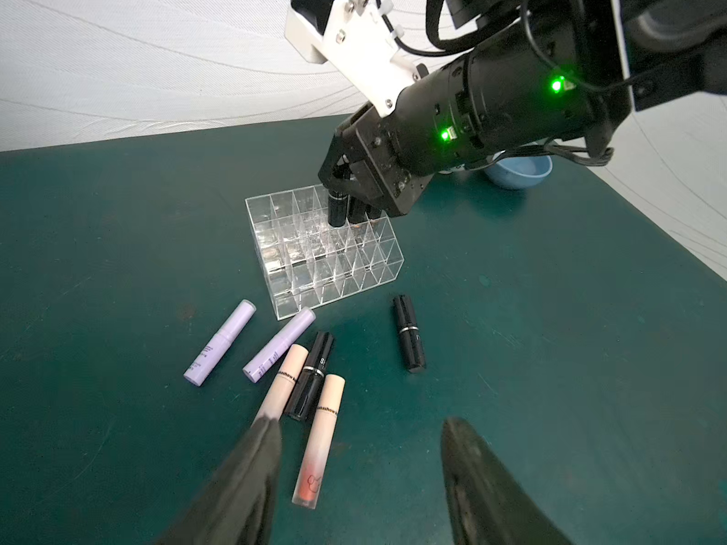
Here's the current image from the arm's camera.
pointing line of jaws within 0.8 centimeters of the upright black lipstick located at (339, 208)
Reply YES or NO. NO
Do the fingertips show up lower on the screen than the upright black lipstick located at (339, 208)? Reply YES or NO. YES.
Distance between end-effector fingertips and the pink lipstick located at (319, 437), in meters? About 0.180 meters from the pink lipstick located at (319, 437).
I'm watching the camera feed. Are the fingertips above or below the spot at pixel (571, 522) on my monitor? In the photo, the fingertips are above the spot at pixel (571, 522).
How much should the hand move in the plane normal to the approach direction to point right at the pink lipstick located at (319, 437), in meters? The in-plane displacement from the gripper axis to the pink lipstick located at (319, 437) amounts to 0.034 meters left and 0.145 meters down.
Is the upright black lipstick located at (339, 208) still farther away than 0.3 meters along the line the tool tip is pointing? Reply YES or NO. NO
